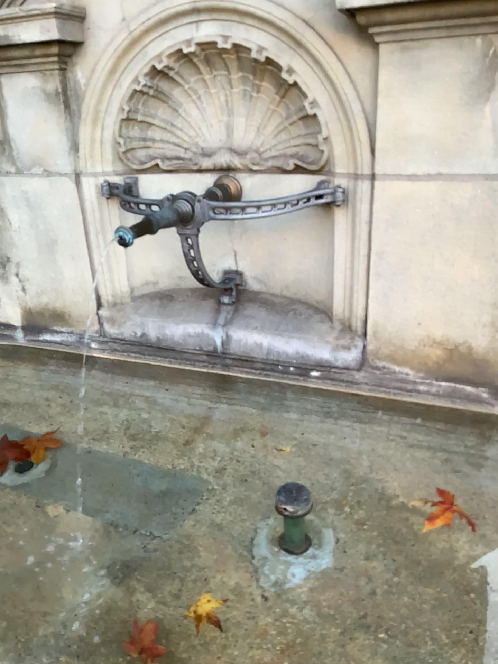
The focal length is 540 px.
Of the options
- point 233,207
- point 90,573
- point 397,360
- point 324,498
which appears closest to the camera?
point 90,573

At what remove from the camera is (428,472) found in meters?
1.39

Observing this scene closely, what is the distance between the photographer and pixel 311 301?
65.8 inches

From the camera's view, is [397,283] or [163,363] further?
[163,363]

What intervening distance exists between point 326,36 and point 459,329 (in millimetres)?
810

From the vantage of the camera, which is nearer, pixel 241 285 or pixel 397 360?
pixel 397 360

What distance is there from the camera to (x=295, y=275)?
66.1 inches

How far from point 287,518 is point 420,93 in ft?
3.33

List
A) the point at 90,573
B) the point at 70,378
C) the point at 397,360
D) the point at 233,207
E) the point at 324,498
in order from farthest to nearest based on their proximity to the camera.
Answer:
the point at 70,378 > the point at 397,360 > the point at 233,207 > the point at 324,498 > the point at 90,573

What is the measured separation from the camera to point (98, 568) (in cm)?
106

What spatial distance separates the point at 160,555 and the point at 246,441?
0.79m

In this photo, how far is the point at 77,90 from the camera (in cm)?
161

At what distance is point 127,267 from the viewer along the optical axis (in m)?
1.85

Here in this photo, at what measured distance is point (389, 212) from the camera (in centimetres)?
140

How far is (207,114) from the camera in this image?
1606mm

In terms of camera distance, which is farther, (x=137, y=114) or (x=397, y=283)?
(x=137, y=114)

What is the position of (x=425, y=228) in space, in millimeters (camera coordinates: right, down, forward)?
(451, -245, 1377)

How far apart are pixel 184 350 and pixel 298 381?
40 centimetres

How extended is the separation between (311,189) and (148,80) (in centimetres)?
58

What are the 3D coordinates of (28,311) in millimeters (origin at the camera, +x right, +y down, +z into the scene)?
(-818, -50, 2020)

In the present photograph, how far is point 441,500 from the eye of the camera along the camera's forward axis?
3.92 feet

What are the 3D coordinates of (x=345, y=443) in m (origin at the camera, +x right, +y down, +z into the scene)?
(0.28, 0.35, 1.57)

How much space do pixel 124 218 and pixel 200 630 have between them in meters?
1.20
